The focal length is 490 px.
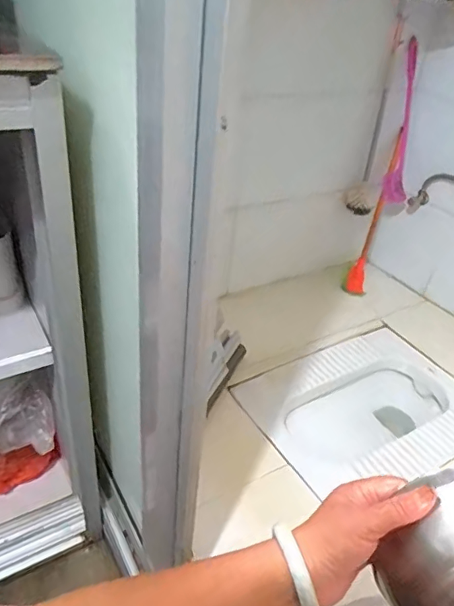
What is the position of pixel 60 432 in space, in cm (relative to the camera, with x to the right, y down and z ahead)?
(-27.8, 21.7, 81.3)

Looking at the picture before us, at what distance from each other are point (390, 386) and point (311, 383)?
11.23 inches

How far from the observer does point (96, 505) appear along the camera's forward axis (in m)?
0.859

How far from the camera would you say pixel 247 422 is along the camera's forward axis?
1.129m

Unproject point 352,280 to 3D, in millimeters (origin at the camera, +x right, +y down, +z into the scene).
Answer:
(408, -74, 1579)

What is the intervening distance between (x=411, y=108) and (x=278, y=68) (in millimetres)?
464

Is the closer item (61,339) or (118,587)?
(118,587)

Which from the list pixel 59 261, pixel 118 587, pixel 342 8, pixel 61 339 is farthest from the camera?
pixel 342 8

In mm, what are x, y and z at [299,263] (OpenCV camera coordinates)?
(230, -125, 1544)

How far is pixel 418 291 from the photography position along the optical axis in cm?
157.2

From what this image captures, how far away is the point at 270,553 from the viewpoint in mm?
373

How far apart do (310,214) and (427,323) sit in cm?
49.5

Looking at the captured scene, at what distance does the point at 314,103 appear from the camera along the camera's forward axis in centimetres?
124.4

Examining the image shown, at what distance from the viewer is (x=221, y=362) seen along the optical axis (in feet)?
3.784

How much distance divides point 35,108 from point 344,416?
4.077 ft

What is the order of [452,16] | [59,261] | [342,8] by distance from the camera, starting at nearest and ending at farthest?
1. [59,261]
2. [342,8]
3. [452,16]

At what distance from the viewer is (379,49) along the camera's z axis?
4.000 feet

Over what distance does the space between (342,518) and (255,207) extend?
3.547 ft

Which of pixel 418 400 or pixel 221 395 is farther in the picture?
pixel 418 400

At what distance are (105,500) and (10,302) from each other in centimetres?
38.3

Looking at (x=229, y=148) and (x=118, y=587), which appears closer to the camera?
(x=118, y=587)

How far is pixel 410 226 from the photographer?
59.99 inches

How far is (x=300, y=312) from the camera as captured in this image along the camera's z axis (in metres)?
1.573
